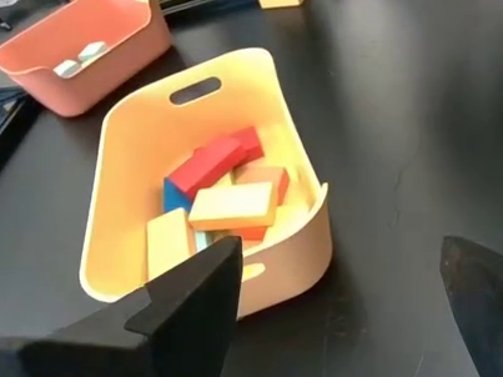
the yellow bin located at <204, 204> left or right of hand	left
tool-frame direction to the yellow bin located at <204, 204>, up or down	down
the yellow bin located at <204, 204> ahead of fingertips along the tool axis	174 mm
